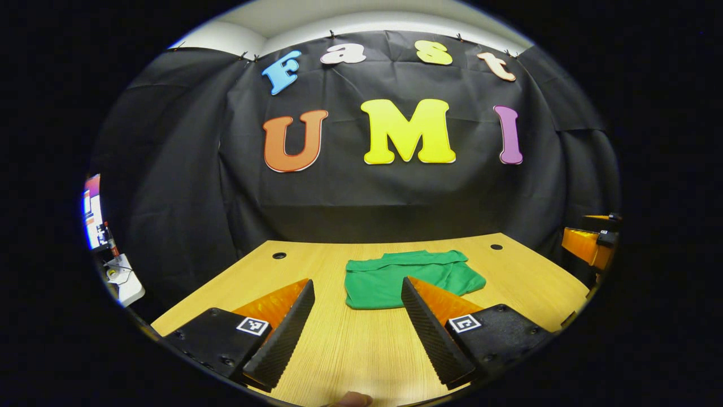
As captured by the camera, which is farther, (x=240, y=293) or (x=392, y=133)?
(x=392, y=133)

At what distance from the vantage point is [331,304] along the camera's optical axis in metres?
0.346

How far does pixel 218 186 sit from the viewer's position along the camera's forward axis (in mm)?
654

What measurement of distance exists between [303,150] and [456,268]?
72.1 centimetres

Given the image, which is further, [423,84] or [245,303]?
[423,84]

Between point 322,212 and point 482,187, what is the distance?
64.0cm

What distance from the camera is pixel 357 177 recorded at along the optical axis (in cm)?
65.4

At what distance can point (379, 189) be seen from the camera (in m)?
0.647

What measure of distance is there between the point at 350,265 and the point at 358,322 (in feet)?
0.745

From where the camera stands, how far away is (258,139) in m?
0.678

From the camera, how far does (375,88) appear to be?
603mm

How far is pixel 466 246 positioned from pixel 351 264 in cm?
42.9

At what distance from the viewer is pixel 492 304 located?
26.3cm

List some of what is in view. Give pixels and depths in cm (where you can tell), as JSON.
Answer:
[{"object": "green shirt", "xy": [384, 285], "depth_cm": 40.3}, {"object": "tabletop", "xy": [361, 350]}]

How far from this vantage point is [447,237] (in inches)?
26.02

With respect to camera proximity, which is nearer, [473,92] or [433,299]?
[433,299]

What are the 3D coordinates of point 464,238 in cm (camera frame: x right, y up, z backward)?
(42.8, -13.5, -64.8)

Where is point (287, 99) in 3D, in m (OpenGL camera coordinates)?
(-0.344, 0.586, -0.654)
